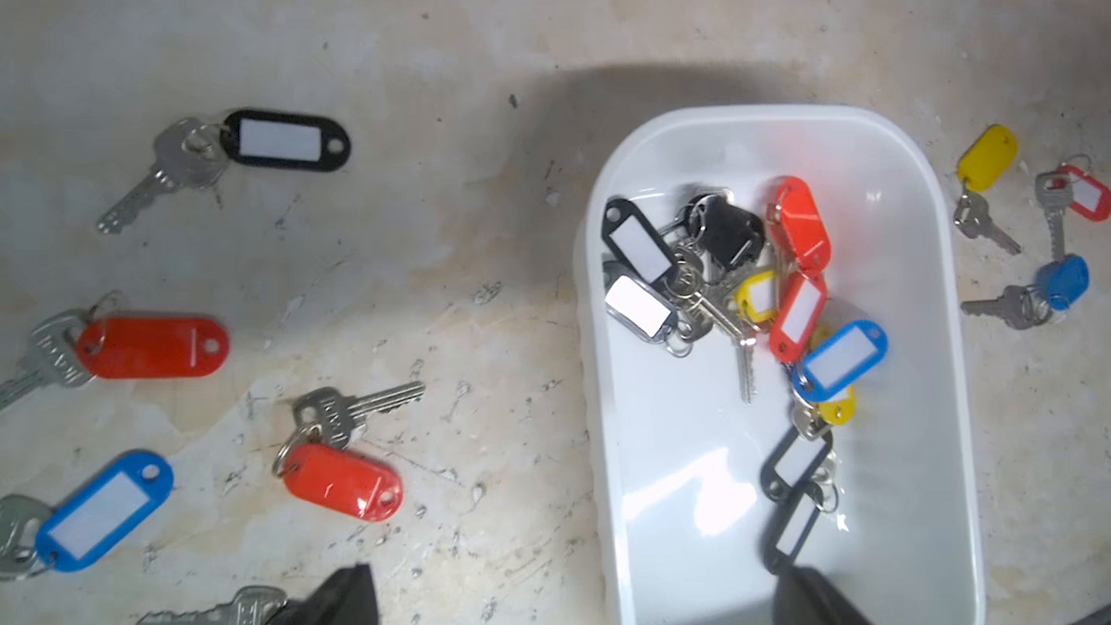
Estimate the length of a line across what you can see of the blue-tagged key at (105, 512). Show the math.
Physical span ~ 2.2 cm
Endpoints: (85, 488), (125, 535)
Apparent span = sqrt((125 - 85)**2 + (535 - 488)**2) = 62 px
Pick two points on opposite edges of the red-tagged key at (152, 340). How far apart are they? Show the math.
Physical span ~ 2.2 cm
Endpoints: (152, 317), (152, 378)
Apparent span = 378 - 317 = 61 px
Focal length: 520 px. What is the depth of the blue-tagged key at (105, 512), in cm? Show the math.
Depth = focal length * physical span / apparent span = 520 * 2.2 / 62 = 18.5 cm
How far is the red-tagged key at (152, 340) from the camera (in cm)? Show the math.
Depth = focal length * physical span / apparent span = 520 * 2.2 / 61 = 18.8 cm
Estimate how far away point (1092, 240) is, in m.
0.331
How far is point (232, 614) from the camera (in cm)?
20.6
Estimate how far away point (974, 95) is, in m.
0.312
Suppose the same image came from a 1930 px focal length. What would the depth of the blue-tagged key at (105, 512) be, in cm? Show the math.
Depth = focal length * physical span / apparent span = 1930 * 2.2 / 62 = 68.5 cm
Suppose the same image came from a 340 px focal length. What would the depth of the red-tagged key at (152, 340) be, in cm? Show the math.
Depth = focal length * physical span / apparent span = 340 * 2.2 / 61 = 12.3 cm
